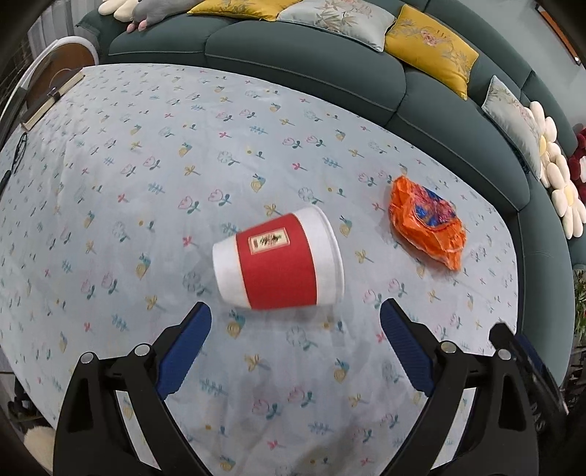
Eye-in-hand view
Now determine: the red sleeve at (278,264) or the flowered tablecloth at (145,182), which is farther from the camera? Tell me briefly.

The flowered tablecloth, I'd say.

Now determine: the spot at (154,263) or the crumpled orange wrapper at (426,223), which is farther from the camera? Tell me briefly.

The crumpled orange wrapper at (426,223), I'd say.

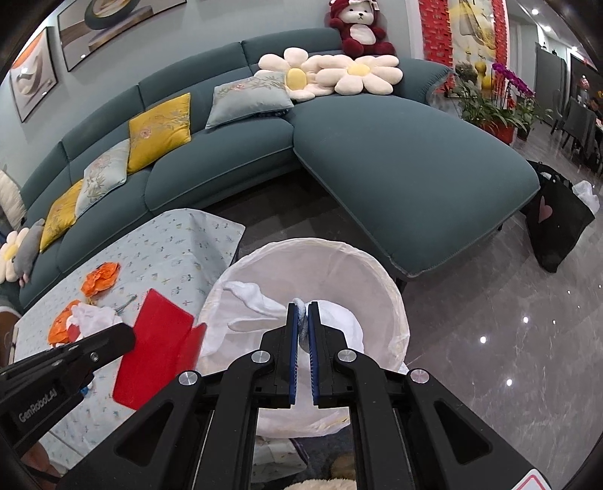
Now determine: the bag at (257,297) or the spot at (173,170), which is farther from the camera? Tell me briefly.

The spot at (173,170), I'd say.

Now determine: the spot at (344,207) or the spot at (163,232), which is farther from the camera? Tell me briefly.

The spot at (344,207), I'd say.

